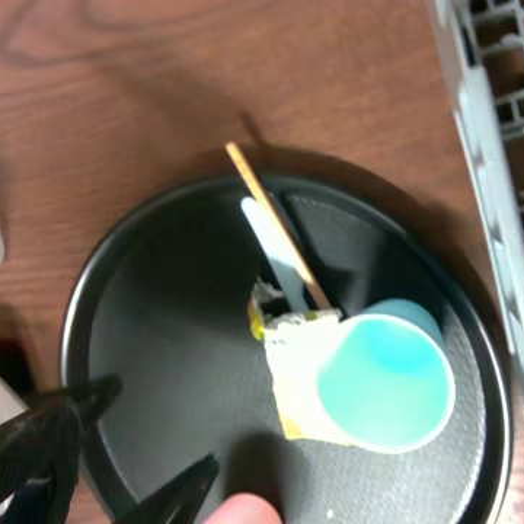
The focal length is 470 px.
jaw tips to the light blue cup at (384, 376) forward along the gripper's pointing direction: 18.6cm.
side offset from the gripper to the round black tray at (155, 332): Left: 13.8cm.
the light blue cup at (384, 376) horizontal side vs hand: Right.
forward reach from the jaw tips to the round black tray at (155, 332): 25.6cm.
